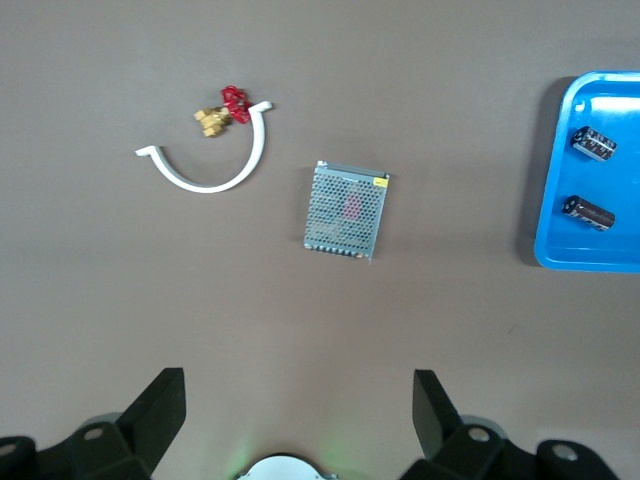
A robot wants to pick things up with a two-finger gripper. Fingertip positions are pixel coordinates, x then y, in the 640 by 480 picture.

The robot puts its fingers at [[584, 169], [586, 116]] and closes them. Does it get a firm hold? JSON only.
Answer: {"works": true}

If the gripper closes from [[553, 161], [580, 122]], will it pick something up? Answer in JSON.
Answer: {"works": false, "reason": "slips"}

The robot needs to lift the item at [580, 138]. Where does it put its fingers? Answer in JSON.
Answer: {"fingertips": [[574, 160], [600, 128]]}

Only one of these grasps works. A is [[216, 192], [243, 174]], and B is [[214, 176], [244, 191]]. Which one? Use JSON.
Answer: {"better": "B", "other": "too_narrow"}

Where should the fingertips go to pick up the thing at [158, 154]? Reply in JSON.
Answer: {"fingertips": [[224, 175], [232, 194]]}

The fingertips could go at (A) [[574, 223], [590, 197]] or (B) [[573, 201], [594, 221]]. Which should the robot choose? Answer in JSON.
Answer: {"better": "A", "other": "too_narrow"}

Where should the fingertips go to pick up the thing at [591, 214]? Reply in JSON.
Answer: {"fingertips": [[574, 225], [593, 197]]}

